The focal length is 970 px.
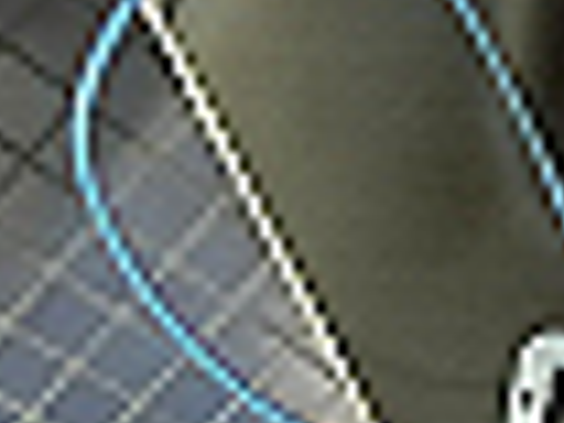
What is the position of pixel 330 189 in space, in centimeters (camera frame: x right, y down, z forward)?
(1.7, -0.7, 33.0)

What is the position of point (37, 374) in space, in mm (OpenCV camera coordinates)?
(-165, 115, 714)

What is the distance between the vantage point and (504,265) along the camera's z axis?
33.7 centimetres

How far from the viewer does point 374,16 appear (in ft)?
1.034

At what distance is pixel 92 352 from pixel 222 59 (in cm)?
43.2

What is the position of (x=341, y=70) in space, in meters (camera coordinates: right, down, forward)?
(0.020, -0.045, 0.320)

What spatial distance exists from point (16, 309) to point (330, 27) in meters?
0.445

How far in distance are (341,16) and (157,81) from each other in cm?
35.4

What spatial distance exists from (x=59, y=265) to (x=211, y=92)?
396mm

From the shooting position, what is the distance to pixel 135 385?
0.719 m

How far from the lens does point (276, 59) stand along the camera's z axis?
32.0 centimetres

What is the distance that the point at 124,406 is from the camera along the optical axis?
72.4 centimetres

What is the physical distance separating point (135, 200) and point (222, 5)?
0.375 metres

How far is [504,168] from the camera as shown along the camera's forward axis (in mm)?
328

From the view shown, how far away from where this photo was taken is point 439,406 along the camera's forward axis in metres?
0.348

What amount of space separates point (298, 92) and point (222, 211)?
365 millimetres

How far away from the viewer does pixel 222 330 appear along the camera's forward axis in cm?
70.6

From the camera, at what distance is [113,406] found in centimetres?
72.3
